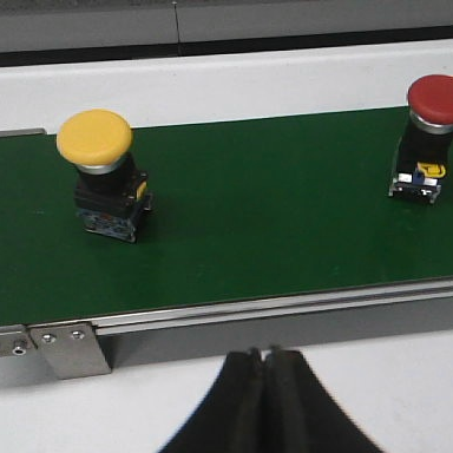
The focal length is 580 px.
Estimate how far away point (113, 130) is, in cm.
30.0
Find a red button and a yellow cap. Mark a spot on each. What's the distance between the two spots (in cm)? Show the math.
Red button: at (444, 100), depth ≈ 32.4 cm
Yellow cap: at (94, 136), depth ≈ 29.7 cm
Difference across the image ≈ 18.9 cm
Depth difference = 32.4 - 29.7 = 2.7 cm
Total distance = √(difference across the image² + depth difference²) = √(18.9² + 2.7²) = 19.1 cm
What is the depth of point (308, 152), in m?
0.397
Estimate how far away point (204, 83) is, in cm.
54.1
